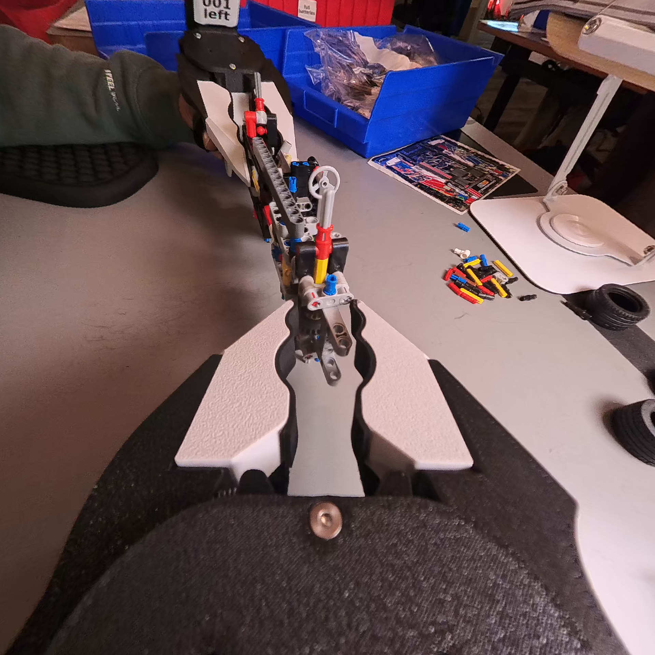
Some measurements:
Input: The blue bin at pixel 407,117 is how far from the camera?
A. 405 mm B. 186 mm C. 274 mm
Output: A
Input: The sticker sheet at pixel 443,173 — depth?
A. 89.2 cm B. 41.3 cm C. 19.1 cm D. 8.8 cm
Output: B
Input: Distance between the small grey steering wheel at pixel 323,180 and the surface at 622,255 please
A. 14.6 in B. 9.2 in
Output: A
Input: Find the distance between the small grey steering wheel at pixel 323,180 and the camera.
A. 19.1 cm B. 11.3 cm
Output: A
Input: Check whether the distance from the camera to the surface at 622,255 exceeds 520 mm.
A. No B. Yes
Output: A
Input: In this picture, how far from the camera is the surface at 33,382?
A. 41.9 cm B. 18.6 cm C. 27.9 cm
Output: B
